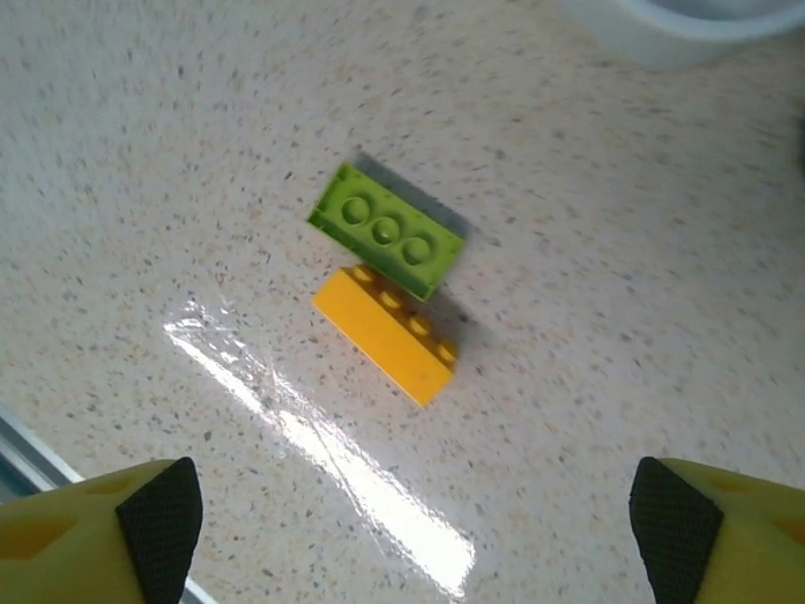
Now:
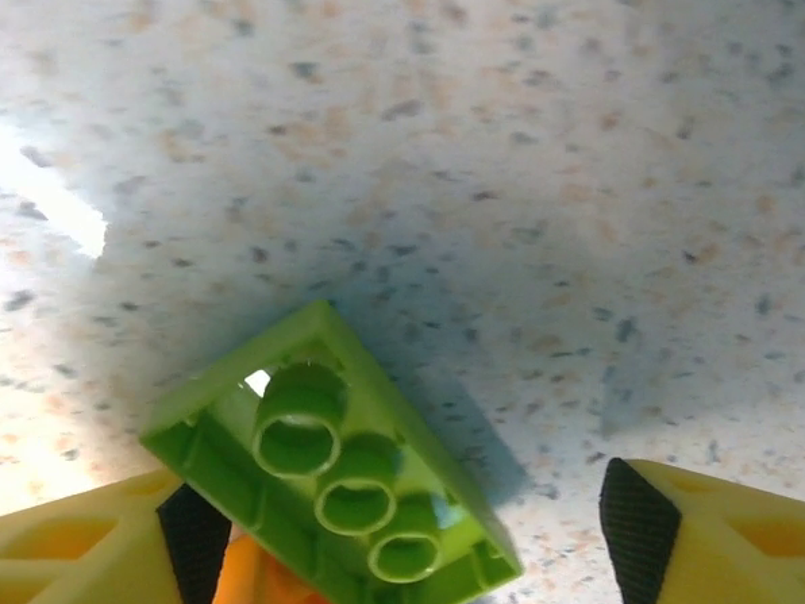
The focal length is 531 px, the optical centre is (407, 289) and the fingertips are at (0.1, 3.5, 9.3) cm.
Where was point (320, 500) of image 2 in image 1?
[370, 231]
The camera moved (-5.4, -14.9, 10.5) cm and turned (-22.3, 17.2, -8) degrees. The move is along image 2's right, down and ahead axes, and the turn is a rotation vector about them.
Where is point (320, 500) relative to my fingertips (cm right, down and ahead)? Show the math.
Match in image 1: (370, 231)
Lens distortion: small
With the camera's turn undone = (370, 231) rotated by (22.3, -17.2, 8) degrees = (209, -33)
Shift in y = -33 - 500 = -533 px
Pixels from centre = -33 - 289 = -322 px
Depth = (focal length × move down - pixels from centre × move ahead) / shift = (531 × (-14.9) - (-322) × 10.5) / (-533) = (-7911.9 - (-3381)) / (-533) = -4530.9 / (-533) = 8.5 cm
Right of the camera = (x - centre x) × depth / focal length = (320 - 407) × 8.5 / 531 = -1.4 cm
Down from the camera = (y - centre y) × depth / focal length = (500 - 289) × 8.5 / 531 = 3.4 cm
Offset = (right, down, depth) - fingertips = (-1.4, 3.4, 8.5) - (0.1, 3.5, 9.3) = (-1.5, -0.1, -0.8) cm
Between the fingers? yes
